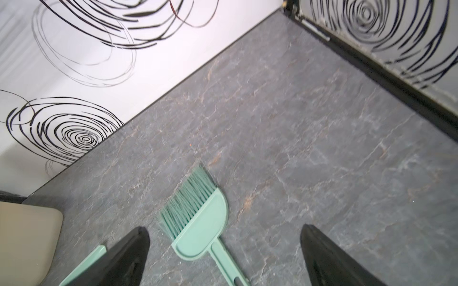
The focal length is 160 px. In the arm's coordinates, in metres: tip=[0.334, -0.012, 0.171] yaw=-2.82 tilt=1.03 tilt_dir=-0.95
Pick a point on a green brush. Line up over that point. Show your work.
Green brush: at (194, 212)
Spot straight below the gripper: (274, 233)
Gap right in the picture ≈ -0.136 m
Gap up in the picture ≈ 0.033 m
Picture right, in the arm's axes = (cos(yaw), sin(yaw)) = (cos(-2.82), sin(-2.82)) = (-0.949, -0.316)
Picture up, in the arm's axes = (-sin(yaw), cos(yaw)) = (0.316, -0.949)
Move = gap right · picture right + gap up · picture up = -0.136 · (-0.949, -0.316) + 0.033 · (0.316, -0.949) = (0.139, 0.012) m
Target = tip + move = (0.334, -0.012) + (0.139, 0.012) = (0.473, 0.000) m
Length of the move = √(0.139² + 0.012²) = 0.140 m
Lined up before moving (within 0.02 m)? 0.140 ≥ 0.02, so no
